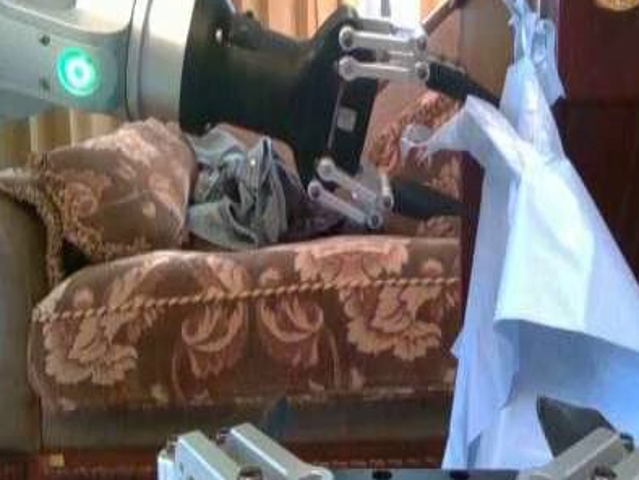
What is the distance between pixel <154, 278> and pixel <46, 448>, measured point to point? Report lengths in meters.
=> roughly 0.396 m
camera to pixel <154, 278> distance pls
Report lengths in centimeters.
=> It's roughly 112.6 cm from the lens.
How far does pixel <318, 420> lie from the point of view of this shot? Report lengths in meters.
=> Approximately 1.131 m.
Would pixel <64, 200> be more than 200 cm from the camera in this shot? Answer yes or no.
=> no
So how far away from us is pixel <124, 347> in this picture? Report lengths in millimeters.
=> Roughly 1093 mm from the viewpoint.
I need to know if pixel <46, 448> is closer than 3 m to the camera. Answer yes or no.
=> yes
